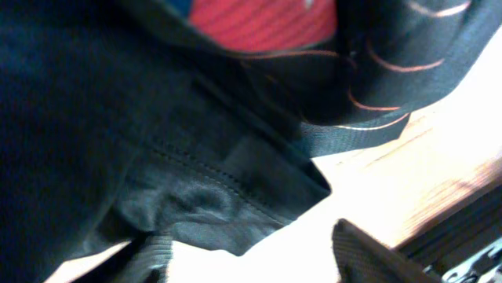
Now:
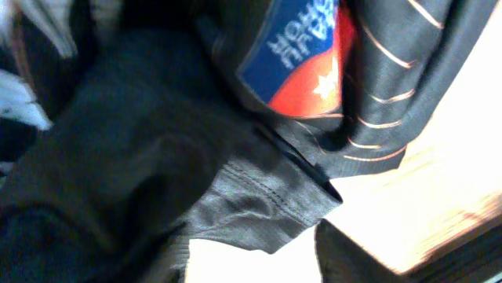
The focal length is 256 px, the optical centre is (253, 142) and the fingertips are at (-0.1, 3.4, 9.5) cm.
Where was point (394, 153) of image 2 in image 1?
[398, 121]
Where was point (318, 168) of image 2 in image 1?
[299, 143]
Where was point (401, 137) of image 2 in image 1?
[432, 91]
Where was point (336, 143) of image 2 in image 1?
[328, 104]
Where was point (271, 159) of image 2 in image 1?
[229, 135]
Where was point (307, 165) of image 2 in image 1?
[283, 141]
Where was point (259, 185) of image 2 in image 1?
[214, 172]
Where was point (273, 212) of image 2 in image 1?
[236, 207]
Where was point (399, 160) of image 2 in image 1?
[401, 129]
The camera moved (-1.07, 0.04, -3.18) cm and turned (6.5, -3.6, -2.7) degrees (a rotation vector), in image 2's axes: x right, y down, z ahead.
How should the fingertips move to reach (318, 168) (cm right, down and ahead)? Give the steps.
Match in image 1: (299, 143)
Lens distortion: small
Without the rotation = (299, 143) rotated by (-6.5, 3.6, 2.7) degrees = (315, 175)
Parallax in y = 175 - 168 = 7 px, too small to triangulate
Estimated depth ≈ 11.3 cm
Right of the camera = (x - centre x) × depth / focal length = (318 - 253) × 11.3 / 256 = 2.9 cm
Down from the camera = (y - centre y) × depth / focal length = (168 - 142) × 11.3 / 256 = 1.1 cm
From the fingertips = (right, down, depth) - fingertips = (2.9, 1.1, 11.3) - (-0.1, 3.4, 9.5) = (3.0, -2.3, 1.8) cm
Between the fingers? no
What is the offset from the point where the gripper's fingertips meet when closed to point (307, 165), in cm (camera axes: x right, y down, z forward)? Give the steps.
Match in image 1: (283, 141)
Lens distortion: small
Without the rotation = (283, 141) rotated by (-6.5, 3.6, 2.7) degrees = (299, 172)
Parallax in x = 299 - 307 = -8 px, too small to triangulate
Estimated depth ≈ 10.9 cm
Right of the camera = (x - centre x) × depth / focal length = (307 - 253) × 10.9 / 256 = 2.3 cm
Down from the camera = (y - centre y) × depth / focal length = (165 - 142) × 10.9 / 256 = 1.0 cm
From the fingertips = (right, down, depth) - fingertips = (2.3, 1.0, 10.9) - (-0.1, 3.4, 9.5) = (2.4, -2.4, 1.4) cm
Between the fingers? no
